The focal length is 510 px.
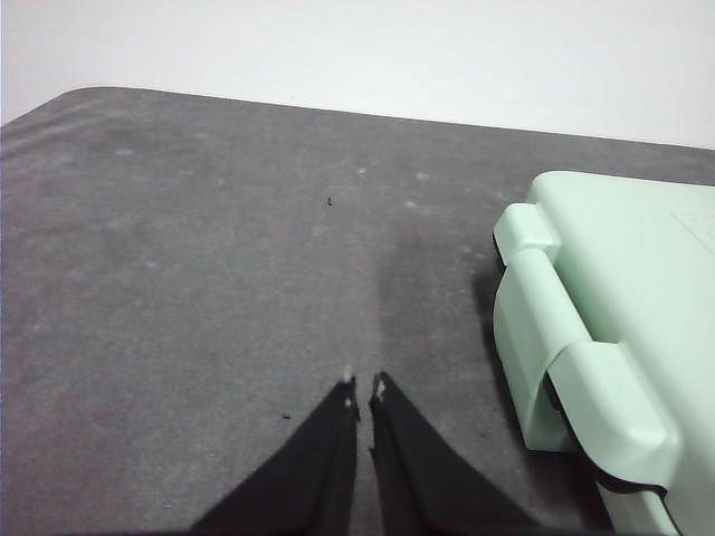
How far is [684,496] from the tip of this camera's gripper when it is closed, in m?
0.117

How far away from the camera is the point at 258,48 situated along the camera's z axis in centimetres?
64.5

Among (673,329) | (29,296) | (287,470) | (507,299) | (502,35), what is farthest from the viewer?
(502,35)

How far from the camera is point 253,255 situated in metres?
0.372

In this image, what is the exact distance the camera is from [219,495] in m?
0.217

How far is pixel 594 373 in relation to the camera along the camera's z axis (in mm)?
190

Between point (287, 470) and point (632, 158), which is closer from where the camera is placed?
point (287, 470)

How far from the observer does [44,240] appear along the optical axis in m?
0.359

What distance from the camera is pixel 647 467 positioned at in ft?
0.558

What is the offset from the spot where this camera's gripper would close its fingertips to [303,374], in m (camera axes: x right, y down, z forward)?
(-0.035, 0.029, 0.156)

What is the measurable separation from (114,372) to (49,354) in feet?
0.128

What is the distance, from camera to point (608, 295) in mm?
224

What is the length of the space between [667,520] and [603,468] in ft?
0.079

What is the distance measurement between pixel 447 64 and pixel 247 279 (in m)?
0.454

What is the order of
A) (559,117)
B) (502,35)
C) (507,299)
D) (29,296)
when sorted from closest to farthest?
(507,299) < (29,296) < (502,35) < (559,117)

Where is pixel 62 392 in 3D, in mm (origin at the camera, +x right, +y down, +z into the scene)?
(-150, 61, 252)

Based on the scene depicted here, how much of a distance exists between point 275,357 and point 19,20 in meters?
0.616

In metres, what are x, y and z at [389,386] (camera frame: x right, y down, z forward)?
(0.005, 0.025, 0.108)

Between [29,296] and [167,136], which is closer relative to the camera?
[29,296]

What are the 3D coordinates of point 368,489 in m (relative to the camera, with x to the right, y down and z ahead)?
(0.001, 0.099, 0.227)

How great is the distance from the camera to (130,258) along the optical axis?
352mm

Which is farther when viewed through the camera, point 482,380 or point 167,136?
point 167,136

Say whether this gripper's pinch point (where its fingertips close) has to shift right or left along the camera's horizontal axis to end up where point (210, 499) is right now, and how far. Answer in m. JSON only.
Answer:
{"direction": "left", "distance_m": 0.066}

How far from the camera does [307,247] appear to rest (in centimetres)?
38.8

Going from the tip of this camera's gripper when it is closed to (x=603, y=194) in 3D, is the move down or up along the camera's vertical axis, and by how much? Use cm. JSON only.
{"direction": "up", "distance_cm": 7.4}

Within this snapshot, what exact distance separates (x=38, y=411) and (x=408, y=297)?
0.716 feet

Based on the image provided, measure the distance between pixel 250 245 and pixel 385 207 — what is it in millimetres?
136
